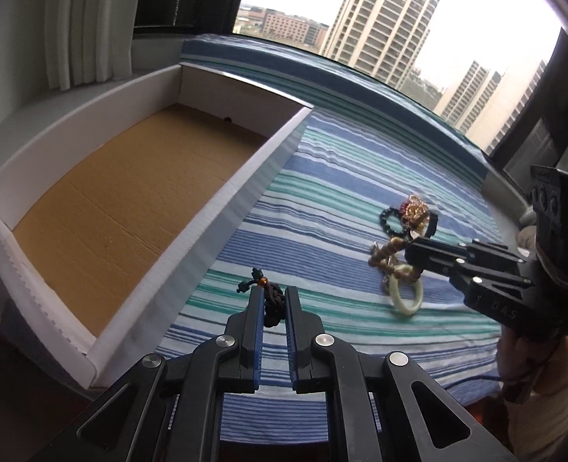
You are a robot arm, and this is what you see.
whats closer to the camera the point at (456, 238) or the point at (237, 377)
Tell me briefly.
The point at (237, 377) is closer.
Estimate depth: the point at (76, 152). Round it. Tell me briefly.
Approximately 10 in.
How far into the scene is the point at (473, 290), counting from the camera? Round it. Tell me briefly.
It's 5 in away.
